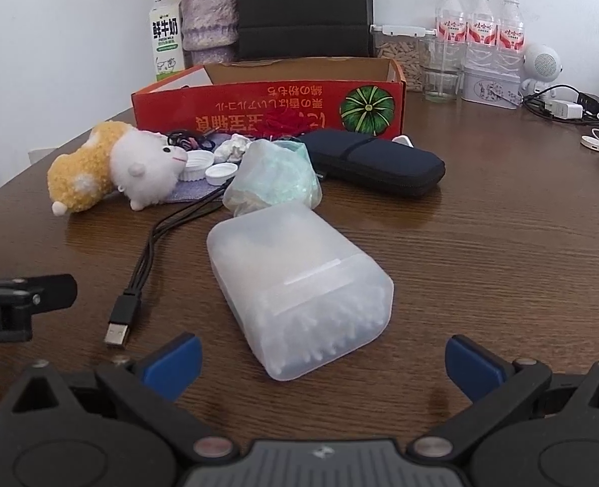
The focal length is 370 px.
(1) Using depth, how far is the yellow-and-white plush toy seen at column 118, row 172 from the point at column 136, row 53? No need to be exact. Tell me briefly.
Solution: ~762 mm
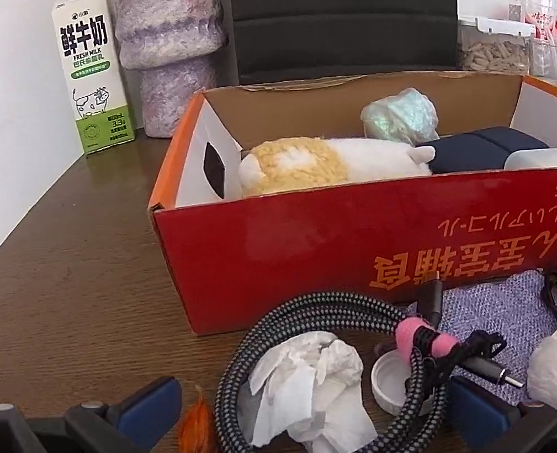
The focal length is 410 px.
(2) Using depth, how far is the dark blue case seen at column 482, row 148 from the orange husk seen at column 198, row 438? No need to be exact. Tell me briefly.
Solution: ~271 mm
